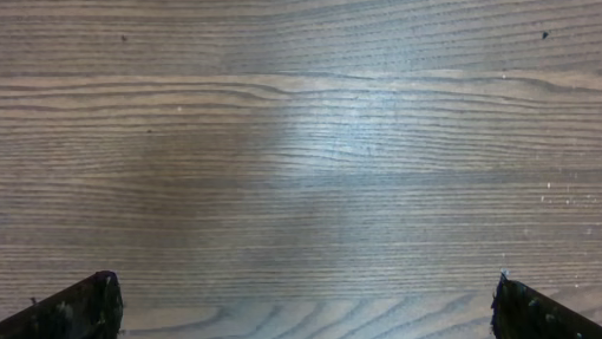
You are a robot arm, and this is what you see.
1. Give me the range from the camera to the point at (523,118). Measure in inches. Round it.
11
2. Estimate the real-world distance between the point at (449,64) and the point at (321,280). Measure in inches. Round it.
7
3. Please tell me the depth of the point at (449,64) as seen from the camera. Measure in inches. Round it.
11
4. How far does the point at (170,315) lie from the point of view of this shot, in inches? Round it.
11
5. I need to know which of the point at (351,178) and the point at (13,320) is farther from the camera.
point at (351,178)
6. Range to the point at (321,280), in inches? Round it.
11
